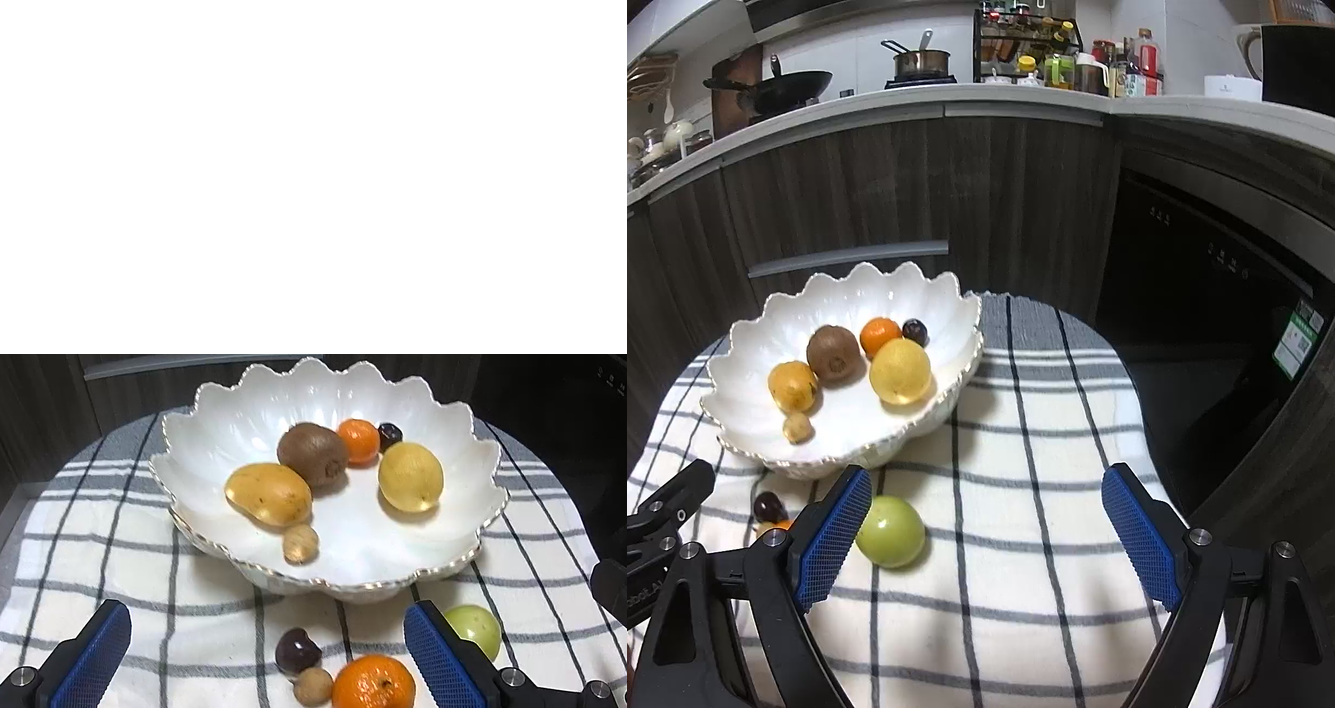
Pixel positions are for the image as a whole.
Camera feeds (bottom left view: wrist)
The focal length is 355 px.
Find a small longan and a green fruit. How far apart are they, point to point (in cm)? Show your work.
Small longan: pixel (300, 542), depth ≈ 24.4 cm
Green fruit: pixel (476, 628), depth ≈ 17.1 cm
Gap in the image plane ≈ 10.9 cm
Depth gap = 24.4 − 17.1 = 7.3 cm
Straight-line distance = √(gap in the image plane² + depth gap²) = √(10.9² + 7.3²) = 13.1 cm
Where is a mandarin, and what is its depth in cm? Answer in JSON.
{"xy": [358, 440], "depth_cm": 31.2}
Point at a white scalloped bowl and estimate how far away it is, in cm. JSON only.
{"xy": [474, 481], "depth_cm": 25.8}
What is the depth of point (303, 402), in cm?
37.1
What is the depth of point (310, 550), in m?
0.246
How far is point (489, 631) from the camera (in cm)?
16.8
